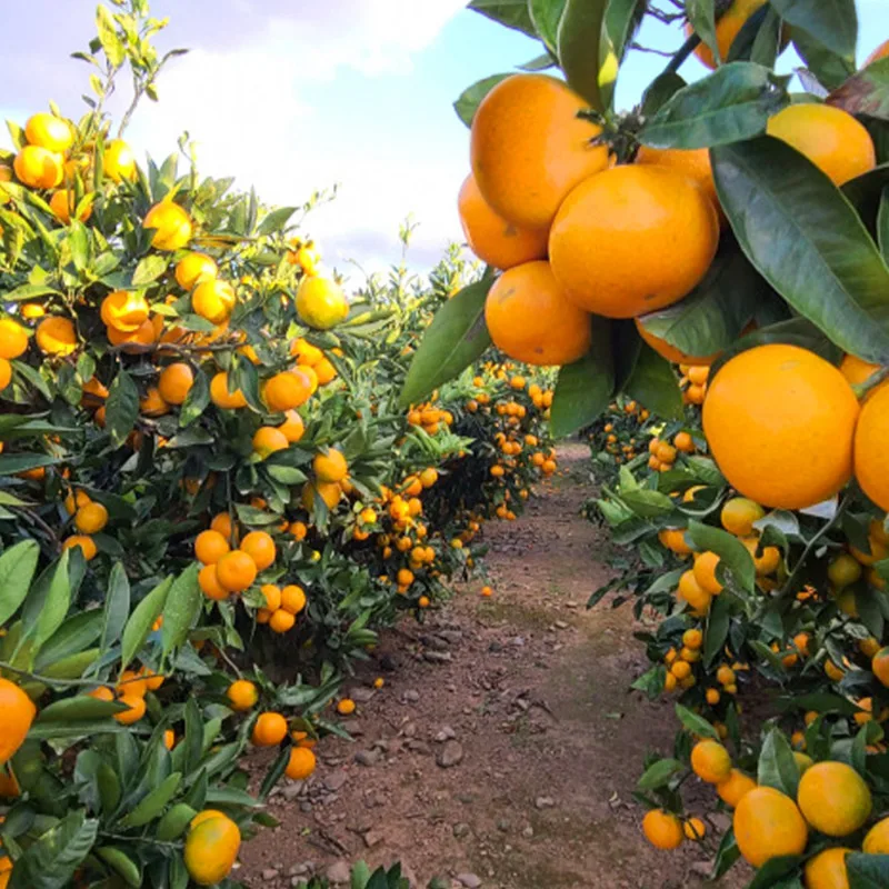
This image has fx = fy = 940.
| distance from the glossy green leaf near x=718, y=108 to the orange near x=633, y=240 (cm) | 5.5 |
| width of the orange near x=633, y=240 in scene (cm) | 6.6 |
